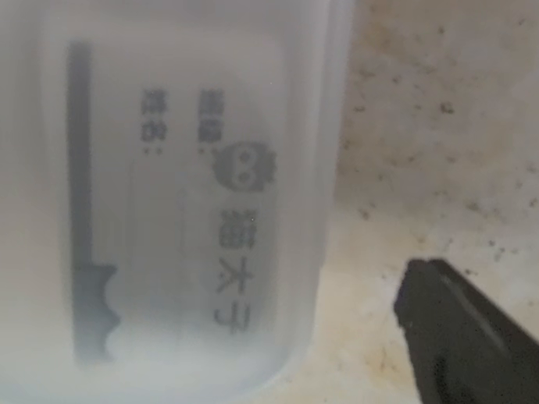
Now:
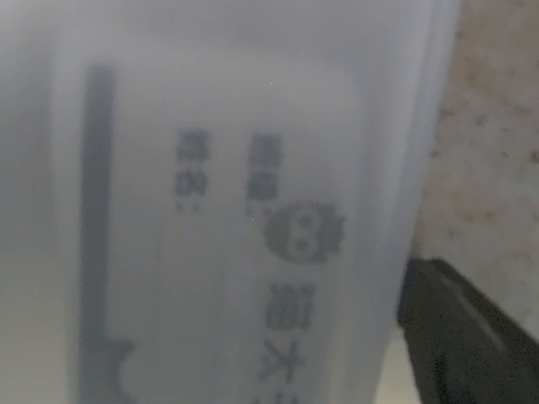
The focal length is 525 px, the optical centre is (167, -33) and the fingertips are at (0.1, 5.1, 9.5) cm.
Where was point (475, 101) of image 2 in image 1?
[390, 63]
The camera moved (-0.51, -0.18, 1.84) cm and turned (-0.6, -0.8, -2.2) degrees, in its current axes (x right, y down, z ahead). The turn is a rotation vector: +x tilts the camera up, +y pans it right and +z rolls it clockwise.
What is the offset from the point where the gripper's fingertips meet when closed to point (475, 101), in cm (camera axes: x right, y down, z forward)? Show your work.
In image 1: (390, 63)
Lens distortion: small
With the camera's turn undone = (390, 63) rotated by (0.6, 0.8, 2.2) degrees = (394, 67)
Parallax in x = 394 − 475 = -81 px
Pixels from centre = 394 − 167 = 227 px
Depth = (focal length × move right − pixels from centre × move ahead) ÷ parallax = (525 × (-0.51) − 227 × 1.84) ÷ (-81) = (-267.75 − 417.68) ÷ (-81) = -685.43 ÷ (-81) = 8.5 cm
Right of the camera ≈ 5.0 cm
Down from the camera ≈ 2.0 cm
From the fingertips = (right, down, depth) − fingertips = (5.0, 2.0, 8.5) − (0.1, 5.1, 9.5) = (4.9, -3.1, -1.0) cm
Would closing now pinch that exact spot? no
